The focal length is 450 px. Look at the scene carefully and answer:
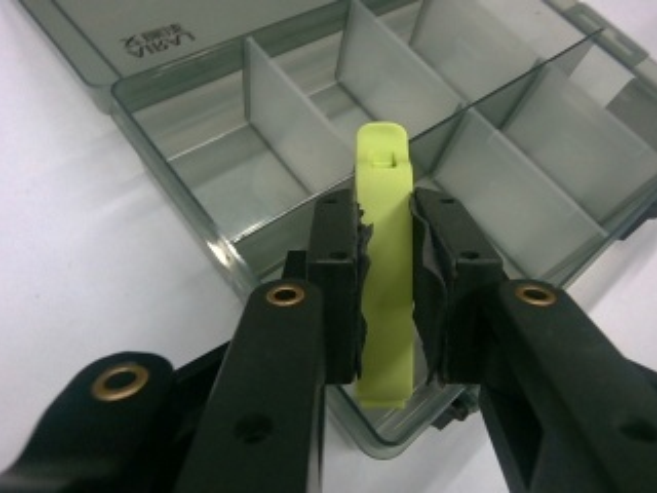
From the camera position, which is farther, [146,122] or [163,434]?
[146,122]

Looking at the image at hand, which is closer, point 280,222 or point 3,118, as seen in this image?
point 280,222

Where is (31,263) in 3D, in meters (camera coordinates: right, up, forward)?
(-0.096, -0.006, 0.149)

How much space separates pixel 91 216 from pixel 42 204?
17 millimetres

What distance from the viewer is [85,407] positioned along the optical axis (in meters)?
0.057

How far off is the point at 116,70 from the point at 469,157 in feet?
0.440

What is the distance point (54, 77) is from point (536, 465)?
213mm

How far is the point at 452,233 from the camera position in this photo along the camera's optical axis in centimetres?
8.5

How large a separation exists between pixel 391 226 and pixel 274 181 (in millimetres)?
88

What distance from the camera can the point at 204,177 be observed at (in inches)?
6.80

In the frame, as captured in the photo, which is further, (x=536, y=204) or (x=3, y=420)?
(x=536, y=204)

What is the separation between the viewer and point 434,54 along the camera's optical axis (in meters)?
0.214

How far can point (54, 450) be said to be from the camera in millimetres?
51

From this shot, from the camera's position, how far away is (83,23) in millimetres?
196

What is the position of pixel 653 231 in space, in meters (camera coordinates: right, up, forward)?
(0.149, 0.007, 0.195)

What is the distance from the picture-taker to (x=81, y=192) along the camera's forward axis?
164mm

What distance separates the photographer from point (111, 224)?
16.0 centimetres
